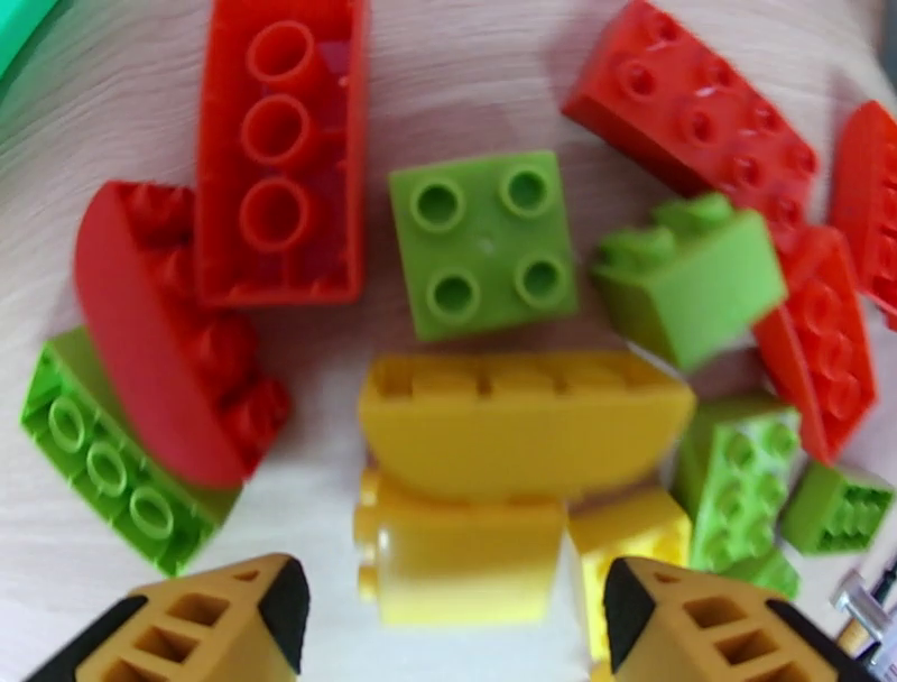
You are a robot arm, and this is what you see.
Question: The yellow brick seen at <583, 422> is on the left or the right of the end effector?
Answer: right

